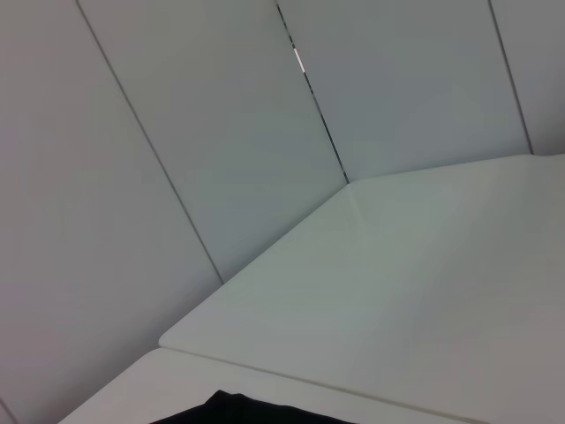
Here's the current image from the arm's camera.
Q: Relative to the camera, is the spot at x=297, y=124 nearer than the spot at x=482, y=314? (Y/N)
A: N
Q: For the log: distance between the spot at x=231, y=111 and the spot at x=333, y=390, in mm?
A: ~604 mm
Q: If I'm looking through this camera, how far away is the spot at x=281, y=208, in mm?
A: ~1094 mm
Q: camera to the spot at x=298, y=255 distance pls
Measure in mm.
A: ~948 mm
